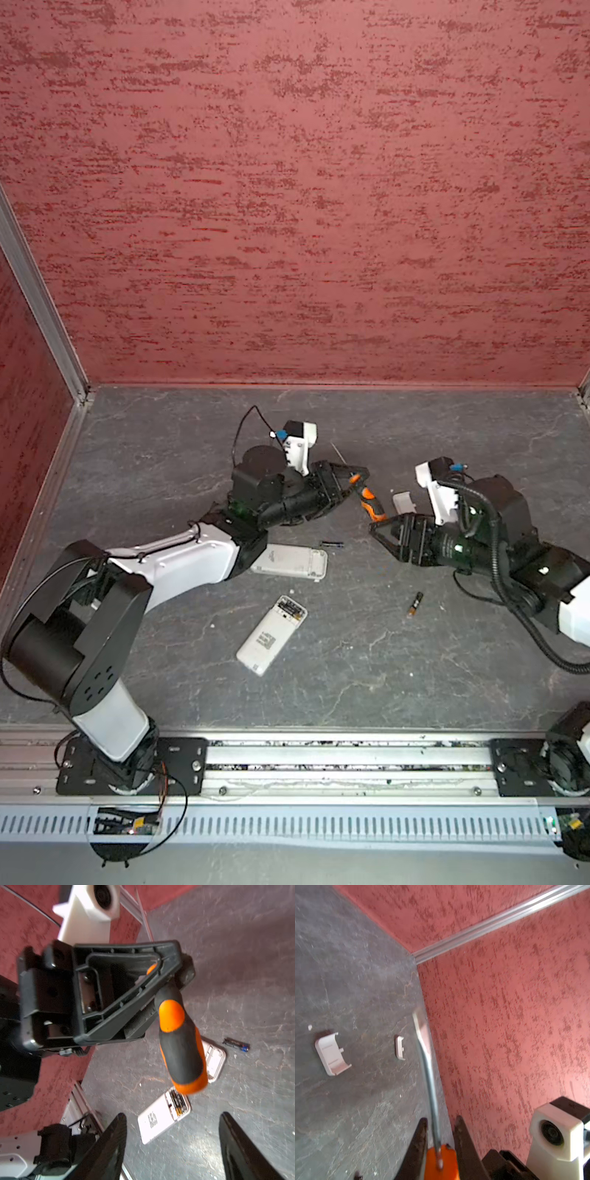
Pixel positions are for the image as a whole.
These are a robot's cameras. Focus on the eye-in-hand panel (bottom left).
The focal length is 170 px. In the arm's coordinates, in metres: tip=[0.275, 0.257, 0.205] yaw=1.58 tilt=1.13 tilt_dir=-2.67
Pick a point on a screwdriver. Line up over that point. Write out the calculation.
Screwdriver: pixel (181, 1043)
Going straight down, the gripper lands at: (268, 1120)
Error right in the image ≈ 0.021 m (measured in the arm's xy plane; from this camera angle, the point appears left of the landing spot)
Error up in the image ≈ 0.037 m
Image right, in the arm's axes = (cos(yaw), sin(yaw)) = (cos(1.58), sin(1.58)) = (-0.009, 1.000)
Image up, in the arm's axes = (-sin(yaw), cos(yaw)) = (-1.000, -0.009)
Move = error right × image right + error up × image up = 0.021 × (-0.009, 1.000) + 0.037 × (-1.000, -0.009) = (-0.037, 0.021) m
Target = tip + move = (0.275, 0.257) + (-0.037, 0.021) = (0.238, 0.278) m
Distance to move = √((-0.037)² + 0.021²) = 0.043 m
Lined up before moving (within 0.02 m)? 0.043 ≥ 0.02, so no
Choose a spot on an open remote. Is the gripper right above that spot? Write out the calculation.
Open remote: pixel (161, 1120)
Going straight down, the gripper lands at: (268, 1120)
Error right in the image ≈ -0.181 m
Error up in the image ≈ 0.002 m
Image right, in the arm's axes = (cos(yaw), sin(yaw)) = (cos(1.58), sin(1.58)) = (-0.009, 1.000)
Image up, in the arm's axes = (-sin(yaw), cos(yaw)) = (-1.000, -0.009)
Move = error right × image right + error up × image up = -0.181 × (-0.009, 1.000) + 0.002 × (-1.000, -0.009) = (0.000, -0.181) m
Target = tip + move = (0.275, 0.257) + (0.000, -0.181) = (0.275, 0.076) m
Distance to move = √(0.000² + (-0.181)²) = 0.181 m
Lined up (within 0.02 m)? 0.181 ≥ 0.02, so no
